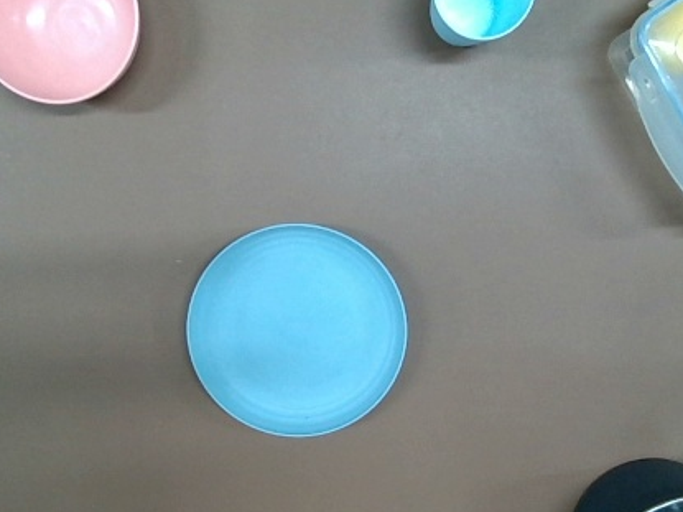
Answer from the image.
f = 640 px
the blue plate near column 297, row 310 width across: 0.200 m
